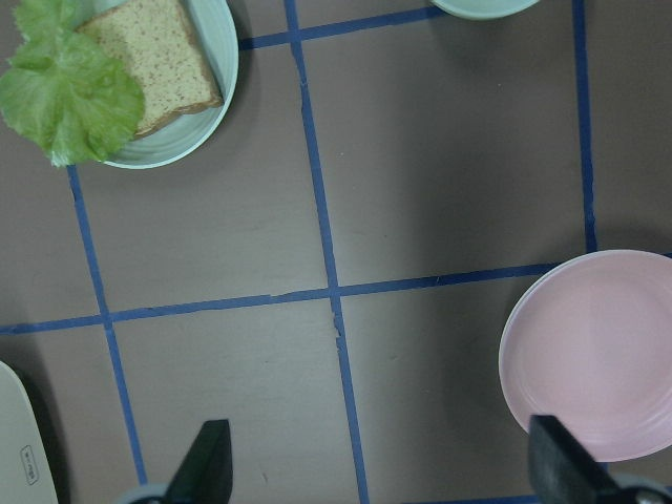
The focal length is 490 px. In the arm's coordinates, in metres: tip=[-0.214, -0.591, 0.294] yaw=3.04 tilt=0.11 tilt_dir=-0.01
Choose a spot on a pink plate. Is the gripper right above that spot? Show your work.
Pink plate: pixel (586, 345)
Spot straight below the gripper: (389, 273)
Offset right in the picture ≈ 0.182 m
Offset up in the picture ≈ -0.069 m
Picture right, in the arm's axes = (cos(yaw), sin(yaw)) = (cos(3.04), sin(3.04)) = (-0.995, 0.101)
Picture up, in the arm's axes = (-sin(yaw), cos(yaw)) = (-0.101, -0.995)
Move = offset right × picture right + offset up × picture up = 0.182 × (-0.995, 0.101) + (-0.069) × (-0.101, -0.995) = (-0.174, 0.087) m
Target = tip + move = (-0.214, -0.591) + (-0.174, 0.087) = (-0.388, -0.504) m
Length of the move = √((-0.174)² + 0.087²) = 0.195 m
Lined up (within 0.02 m)? 0.195 ≥ 0.02, so no
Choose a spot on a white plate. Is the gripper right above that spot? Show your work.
White plate: pixel (190, 130)
Spot straight below the gripper: (389, 273)
Offset right in the picture ≈ -0.185 m
Offset up in the picture ≈ 0.139 m
Picture right, in the arm's axes = (cos(yaw), sin(yaw)) = (cos(3.04), sin(3.04)) = (-0.995, 0.101)
Picture up, in the arm's axes = (-sin(yaw), cos(yaw)) = (-0.101, -0.995)
Move = offset right × picture right + offset up × picture up = -0.185 × (-0.995, 0.101) + 0.139 × (-0.101, -0.995) = (0.170, -0.157) m
Target = tip + move = (-0.214, -0.591) + (0.170, -0.157) = (-0.044, -0.748) m
Length of the move = √(0.170² + (-0.157)²) = 0.231 m
Lined up (within 0.02 m)? 0.231 ≥ 0.02, so no
